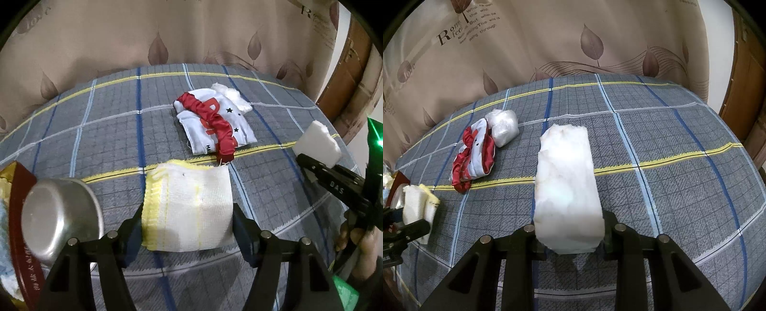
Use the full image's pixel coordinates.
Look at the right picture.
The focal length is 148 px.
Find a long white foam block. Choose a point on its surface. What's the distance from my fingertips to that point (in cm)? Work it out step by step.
Where the fingertips would meet: at (574, 203), depth ≈ 12.9 cm
Long white foam block: at (567, 187), depth ≈ 6.9 cm
Forward = object depth − fingertip depth = 6.9 − 12.9 = -6.0 cm
Right of the fingertips ≈ -0.4 cm
Down from the fingertips ≈ -2.5 cm
Total distance = √(forward² + right² + down²) = √((-6.0)² + (-0.4)² + (-2.5)²) = 6.5 cm
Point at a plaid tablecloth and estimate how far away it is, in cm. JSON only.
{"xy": [670, 155], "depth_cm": 14.4}
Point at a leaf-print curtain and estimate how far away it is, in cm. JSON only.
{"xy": [574, 35], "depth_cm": 23.7}
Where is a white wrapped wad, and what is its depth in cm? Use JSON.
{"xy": [503, 128], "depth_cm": 17.7}
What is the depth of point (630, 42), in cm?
24.4
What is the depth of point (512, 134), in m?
0.192
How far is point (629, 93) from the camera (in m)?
0.247
